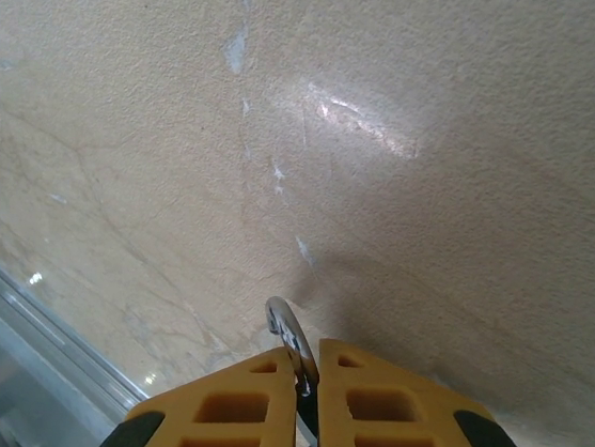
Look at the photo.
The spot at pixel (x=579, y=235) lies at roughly 6 centimeters from the camera.
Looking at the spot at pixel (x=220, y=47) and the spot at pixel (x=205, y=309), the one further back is the spot at pixel (x=205, y=309).
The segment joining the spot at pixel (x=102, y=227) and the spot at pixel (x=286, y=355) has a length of 9 centimeters.
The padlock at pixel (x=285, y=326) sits 9 centimeters from the camera.
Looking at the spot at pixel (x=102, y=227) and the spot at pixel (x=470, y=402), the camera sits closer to the spot at pixel (x=470, y=402).
